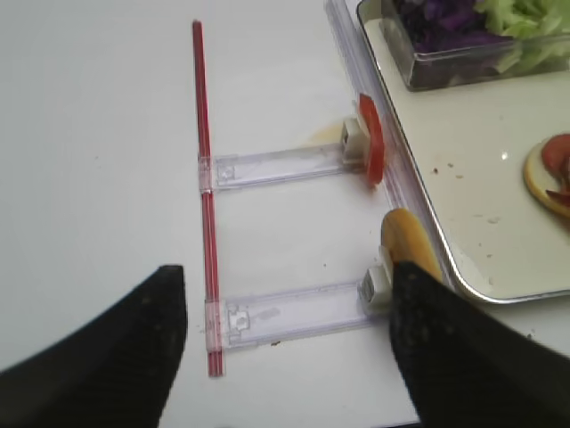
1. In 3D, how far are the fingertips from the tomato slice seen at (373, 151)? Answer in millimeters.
roughly 249 mm
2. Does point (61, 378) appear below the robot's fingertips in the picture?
yes
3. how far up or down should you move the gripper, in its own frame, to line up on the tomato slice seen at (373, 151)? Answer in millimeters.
down 26 mm
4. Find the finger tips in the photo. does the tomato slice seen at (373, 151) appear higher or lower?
higher
